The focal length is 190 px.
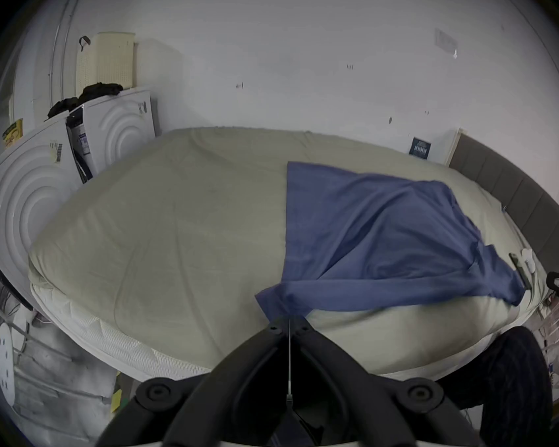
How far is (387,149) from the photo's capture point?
94.2cm

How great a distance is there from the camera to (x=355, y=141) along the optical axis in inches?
38.88

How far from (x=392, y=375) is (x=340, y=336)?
0.287 ft

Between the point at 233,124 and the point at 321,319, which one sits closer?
the point at 321,319

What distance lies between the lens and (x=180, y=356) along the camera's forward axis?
0.507 feet

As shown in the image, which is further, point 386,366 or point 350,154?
point 350,154

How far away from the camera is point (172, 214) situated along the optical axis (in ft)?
1.129

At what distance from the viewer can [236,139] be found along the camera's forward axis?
0.769 metres

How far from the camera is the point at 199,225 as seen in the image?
32.3 cm

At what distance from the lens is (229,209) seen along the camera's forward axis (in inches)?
14.31

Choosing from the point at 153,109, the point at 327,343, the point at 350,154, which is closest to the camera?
the point at 327,343

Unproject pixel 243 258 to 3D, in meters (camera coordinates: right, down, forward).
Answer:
(-0.054, 0.052, 0.272)

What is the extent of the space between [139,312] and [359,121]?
134.1cm

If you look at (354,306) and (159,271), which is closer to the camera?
(354,306)

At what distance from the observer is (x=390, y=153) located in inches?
34.73

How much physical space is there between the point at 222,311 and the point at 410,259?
314mm

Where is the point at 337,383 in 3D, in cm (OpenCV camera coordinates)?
(1.9, 5.4, 4.5)

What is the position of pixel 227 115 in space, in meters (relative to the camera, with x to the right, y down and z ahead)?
(-0.344, -0.704, 1.069)

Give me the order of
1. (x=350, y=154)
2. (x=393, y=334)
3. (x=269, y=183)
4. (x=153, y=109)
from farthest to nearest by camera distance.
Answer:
(x=153, y=109), (x=350, y=154), (x=269, y=183), (x=393, y=334)

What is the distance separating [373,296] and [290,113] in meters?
1.146

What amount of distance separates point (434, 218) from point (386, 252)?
249 millimetres

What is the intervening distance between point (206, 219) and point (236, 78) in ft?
3.501

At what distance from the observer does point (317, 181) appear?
46.3 cm
